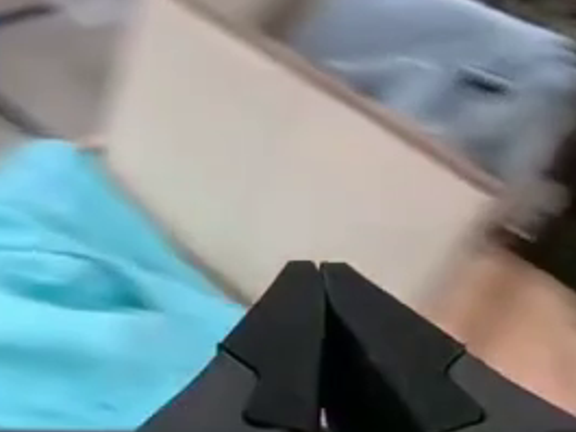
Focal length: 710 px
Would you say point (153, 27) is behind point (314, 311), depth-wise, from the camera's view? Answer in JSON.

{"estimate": true}

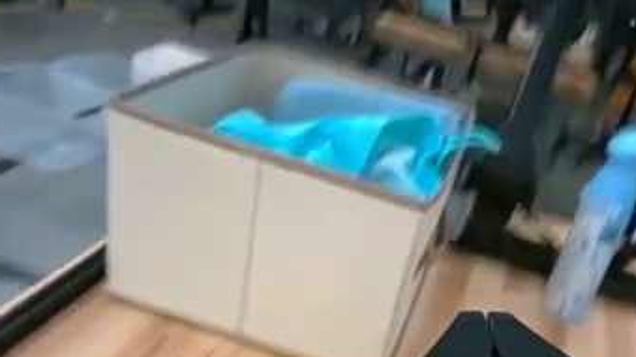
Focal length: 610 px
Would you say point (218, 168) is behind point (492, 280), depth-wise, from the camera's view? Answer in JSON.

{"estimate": false}

